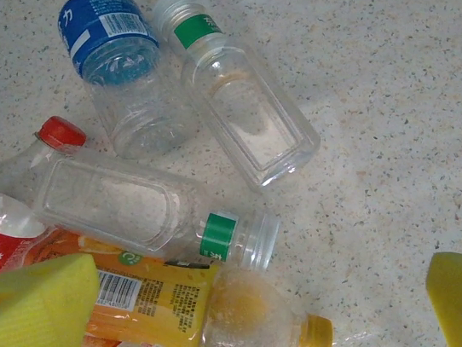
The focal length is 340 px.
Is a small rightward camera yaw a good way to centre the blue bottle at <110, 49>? no
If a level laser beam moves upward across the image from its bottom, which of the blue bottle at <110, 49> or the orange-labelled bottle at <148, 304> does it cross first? the orange-labelled bottle
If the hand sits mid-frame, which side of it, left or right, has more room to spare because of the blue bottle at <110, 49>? right
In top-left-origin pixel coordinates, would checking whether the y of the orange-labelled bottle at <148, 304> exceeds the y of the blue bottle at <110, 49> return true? yes
